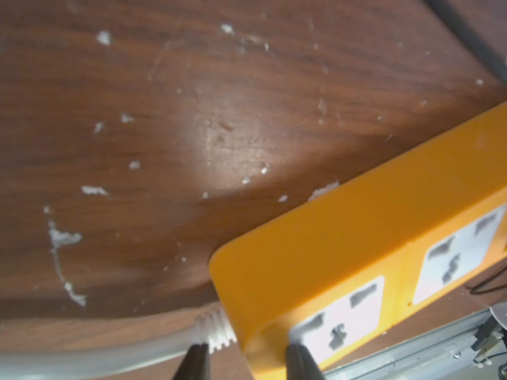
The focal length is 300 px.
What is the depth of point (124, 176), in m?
0.073
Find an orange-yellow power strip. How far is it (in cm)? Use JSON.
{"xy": [351, 262], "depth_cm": 8.7}
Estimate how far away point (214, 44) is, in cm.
6.8
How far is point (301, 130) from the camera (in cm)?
8.9
